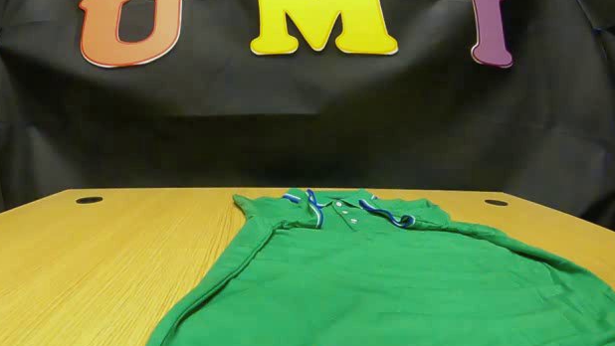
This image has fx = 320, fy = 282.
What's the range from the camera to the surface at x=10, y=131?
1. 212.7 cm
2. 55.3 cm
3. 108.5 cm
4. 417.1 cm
2
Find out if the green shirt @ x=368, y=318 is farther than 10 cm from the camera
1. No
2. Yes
2
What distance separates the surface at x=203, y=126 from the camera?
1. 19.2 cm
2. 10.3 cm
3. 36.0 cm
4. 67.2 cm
4
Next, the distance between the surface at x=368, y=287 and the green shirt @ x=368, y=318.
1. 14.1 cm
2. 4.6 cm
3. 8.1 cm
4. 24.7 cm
2
